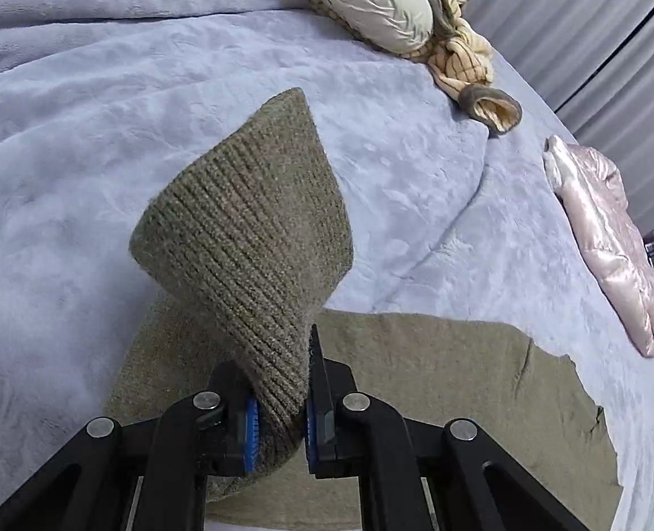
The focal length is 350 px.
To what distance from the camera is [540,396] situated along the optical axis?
11.12 inches

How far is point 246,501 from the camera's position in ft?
0.440

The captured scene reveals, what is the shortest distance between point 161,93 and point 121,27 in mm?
135

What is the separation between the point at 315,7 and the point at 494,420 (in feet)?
1.859

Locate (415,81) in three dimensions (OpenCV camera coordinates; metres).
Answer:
(0.143, -0.275, 0.463)

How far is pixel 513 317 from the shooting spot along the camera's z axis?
310 mm

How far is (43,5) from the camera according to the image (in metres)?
0.159

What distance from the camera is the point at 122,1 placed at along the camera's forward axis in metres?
0.224

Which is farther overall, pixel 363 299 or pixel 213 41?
pixel 213 41

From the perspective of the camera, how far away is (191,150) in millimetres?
213

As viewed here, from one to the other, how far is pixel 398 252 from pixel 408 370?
96 millimetres

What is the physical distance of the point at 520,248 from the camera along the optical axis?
376 millimetres

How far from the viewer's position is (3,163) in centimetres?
13.0

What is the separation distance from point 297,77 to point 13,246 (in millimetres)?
290

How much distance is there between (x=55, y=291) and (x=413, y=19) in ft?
1.747

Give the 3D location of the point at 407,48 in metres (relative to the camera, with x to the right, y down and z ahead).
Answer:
(0.139, -0.339, 0.463)

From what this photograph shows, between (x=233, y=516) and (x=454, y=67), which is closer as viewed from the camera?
(x=233, y=516)

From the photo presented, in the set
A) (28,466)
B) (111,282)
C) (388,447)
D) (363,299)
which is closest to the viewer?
(388,447)

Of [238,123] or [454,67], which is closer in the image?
[238,123]

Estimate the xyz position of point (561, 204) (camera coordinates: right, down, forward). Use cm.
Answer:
(49.9, -11.7, 60.0)

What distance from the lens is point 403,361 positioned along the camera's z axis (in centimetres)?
20.6

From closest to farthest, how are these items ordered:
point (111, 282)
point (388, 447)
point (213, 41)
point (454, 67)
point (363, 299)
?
point (388, 447)
point (111, 282)
point (363, 299)
point (213, 41)
point (454, 67)

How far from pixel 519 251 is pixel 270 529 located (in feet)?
1.241
